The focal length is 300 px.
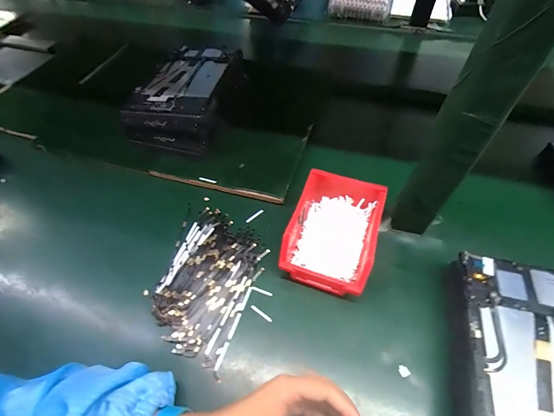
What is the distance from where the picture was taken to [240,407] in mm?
257

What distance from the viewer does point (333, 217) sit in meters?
0.429

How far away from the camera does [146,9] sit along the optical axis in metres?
0.903

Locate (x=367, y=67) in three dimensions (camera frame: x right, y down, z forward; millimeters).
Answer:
(256, -401, 859)

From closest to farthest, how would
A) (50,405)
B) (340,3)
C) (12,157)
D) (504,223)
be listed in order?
1. (50,405)
2. (504,223)
3. (12,157)
4. (340,3)

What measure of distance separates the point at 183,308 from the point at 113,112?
1.342 feet

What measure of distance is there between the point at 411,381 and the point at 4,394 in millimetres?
403

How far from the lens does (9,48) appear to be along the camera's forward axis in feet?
2.495

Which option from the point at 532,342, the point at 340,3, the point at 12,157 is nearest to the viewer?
the point at 532,342

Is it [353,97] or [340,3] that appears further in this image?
[340,3]

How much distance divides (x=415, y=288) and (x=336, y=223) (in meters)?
0.131

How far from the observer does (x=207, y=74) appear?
564mm

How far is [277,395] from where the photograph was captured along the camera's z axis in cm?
25.7

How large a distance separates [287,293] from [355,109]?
41.1 cm

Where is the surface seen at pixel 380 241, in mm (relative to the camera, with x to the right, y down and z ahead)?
(145, 47, 426)

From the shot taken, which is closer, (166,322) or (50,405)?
(50,405)

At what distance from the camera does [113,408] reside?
0.249 m

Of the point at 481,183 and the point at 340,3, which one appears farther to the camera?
the point at 340,3

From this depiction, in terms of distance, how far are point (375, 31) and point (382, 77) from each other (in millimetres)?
126

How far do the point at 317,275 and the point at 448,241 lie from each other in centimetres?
20.3

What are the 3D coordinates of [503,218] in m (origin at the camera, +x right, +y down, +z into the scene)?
(0.345, 0.016, 0.461)

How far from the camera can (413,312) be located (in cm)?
37.4

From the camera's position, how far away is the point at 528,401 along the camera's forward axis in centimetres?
27.6
